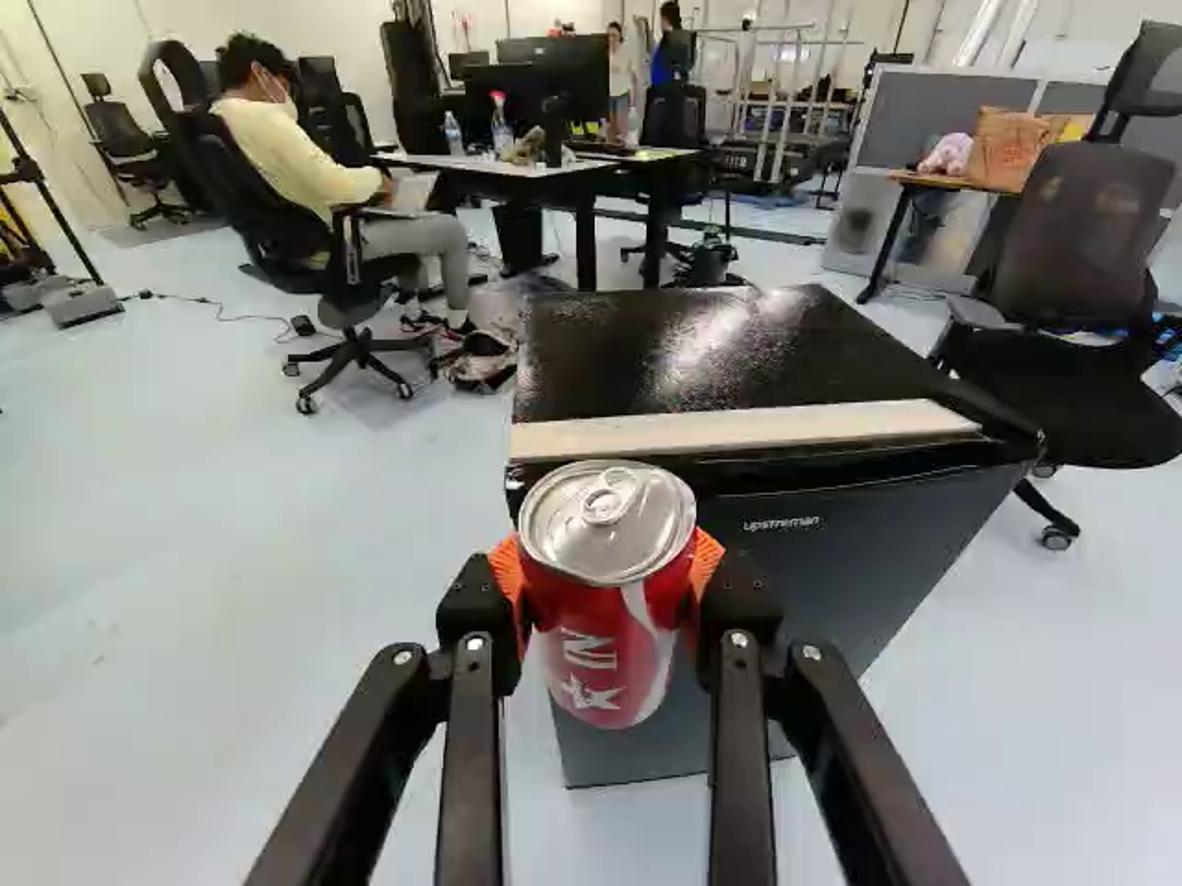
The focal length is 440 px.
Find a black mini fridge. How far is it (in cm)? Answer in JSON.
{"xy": [868, 554], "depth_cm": 43.5}
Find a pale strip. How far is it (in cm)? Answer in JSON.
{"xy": [739, 431], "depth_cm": 39.5}
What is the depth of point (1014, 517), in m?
1.386
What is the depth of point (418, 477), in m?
1.543
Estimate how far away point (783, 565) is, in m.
0.428
